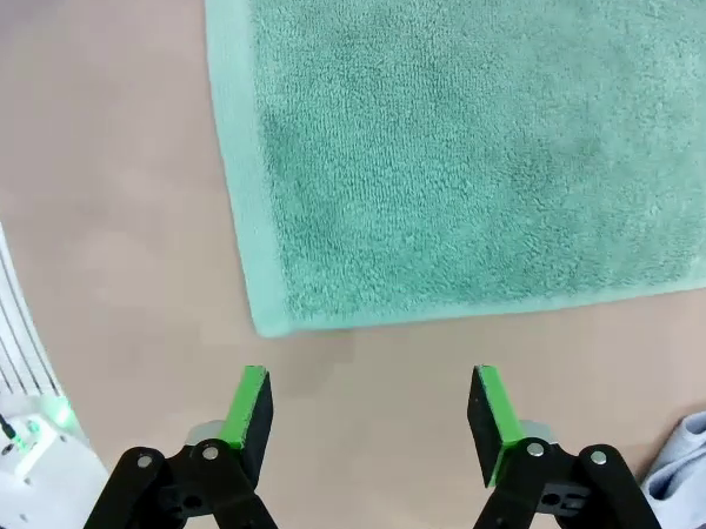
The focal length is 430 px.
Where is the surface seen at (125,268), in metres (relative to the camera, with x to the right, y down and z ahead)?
(-0.116, 0.001, 0.195)

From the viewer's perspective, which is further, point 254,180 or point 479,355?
point 479,355

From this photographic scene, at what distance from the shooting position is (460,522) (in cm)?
27.3

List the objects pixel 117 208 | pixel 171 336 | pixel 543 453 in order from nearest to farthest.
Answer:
pixel 543 453
pixel 117 208
pixel 171 336

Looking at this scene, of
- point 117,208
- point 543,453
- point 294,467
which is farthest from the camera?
point 294,467

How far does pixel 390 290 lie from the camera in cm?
20.2

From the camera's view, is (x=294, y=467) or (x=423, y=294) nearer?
(x=423, y=294)

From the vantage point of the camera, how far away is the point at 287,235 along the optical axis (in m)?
0.19

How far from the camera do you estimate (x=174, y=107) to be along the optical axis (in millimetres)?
168

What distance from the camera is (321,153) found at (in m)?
0.18

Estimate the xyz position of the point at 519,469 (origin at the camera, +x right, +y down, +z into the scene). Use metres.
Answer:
(0.039, 0.047, 0.085)

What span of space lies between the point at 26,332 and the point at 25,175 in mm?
294

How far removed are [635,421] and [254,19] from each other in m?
0.34

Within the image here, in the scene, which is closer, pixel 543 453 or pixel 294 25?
pixel 543 453

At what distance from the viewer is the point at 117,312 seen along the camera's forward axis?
20.4 centimetres

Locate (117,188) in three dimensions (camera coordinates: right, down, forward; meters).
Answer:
(-0.113, -0.037, 0.180)

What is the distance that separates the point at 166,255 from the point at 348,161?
9.8cm

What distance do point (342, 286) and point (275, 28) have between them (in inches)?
4.73

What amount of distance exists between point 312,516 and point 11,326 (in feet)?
1.27

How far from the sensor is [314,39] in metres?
0.16

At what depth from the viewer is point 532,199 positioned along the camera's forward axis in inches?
7.31

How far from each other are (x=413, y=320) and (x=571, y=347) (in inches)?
3.78

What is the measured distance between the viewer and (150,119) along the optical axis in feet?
0.56
